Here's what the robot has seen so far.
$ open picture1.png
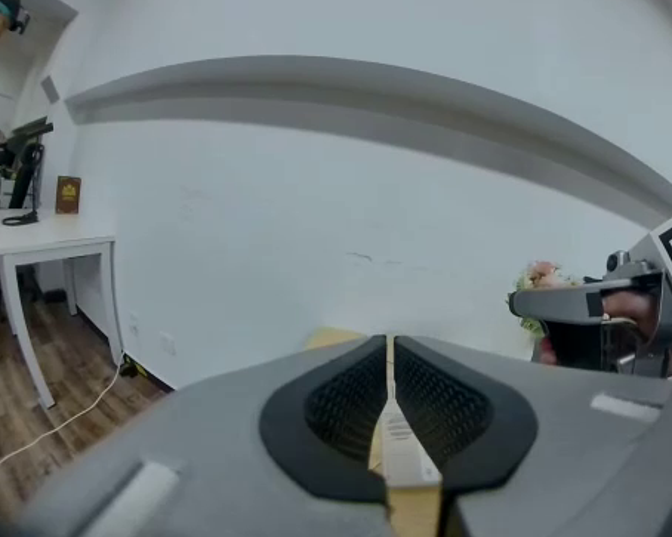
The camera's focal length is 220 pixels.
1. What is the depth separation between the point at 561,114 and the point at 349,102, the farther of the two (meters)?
0.287 m
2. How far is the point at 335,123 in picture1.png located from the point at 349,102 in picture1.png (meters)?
0.083 m
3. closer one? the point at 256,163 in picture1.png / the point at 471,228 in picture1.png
the point at 471,228 in picture1.png
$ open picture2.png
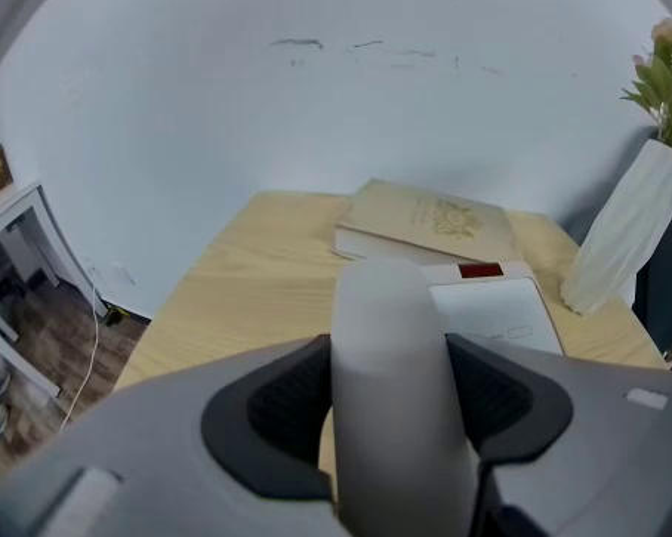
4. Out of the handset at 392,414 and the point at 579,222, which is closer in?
the handset at 392,414
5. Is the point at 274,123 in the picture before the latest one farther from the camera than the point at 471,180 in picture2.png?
yep
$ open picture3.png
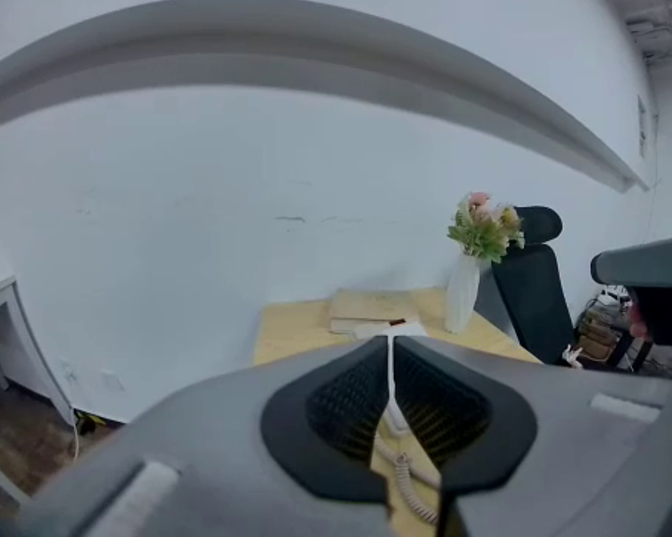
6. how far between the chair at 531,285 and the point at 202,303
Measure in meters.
1.178 m
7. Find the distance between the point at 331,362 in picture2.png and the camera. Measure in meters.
0.100 m
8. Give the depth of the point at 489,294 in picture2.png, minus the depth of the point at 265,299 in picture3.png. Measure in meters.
-0.561 m
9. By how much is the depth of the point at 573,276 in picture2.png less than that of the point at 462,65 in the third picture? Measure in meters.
0.243 m
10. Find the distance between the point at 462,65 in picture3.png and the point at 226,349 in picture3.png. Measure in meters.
1.175 m
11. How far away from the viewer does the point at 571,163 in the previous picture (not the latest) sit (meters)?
0.253 m
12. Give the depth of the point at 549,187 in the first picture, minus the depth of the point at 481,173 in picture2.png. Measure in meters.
0.154 m
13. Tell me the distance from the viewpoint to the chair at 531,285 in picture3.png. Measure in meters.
0.688 m
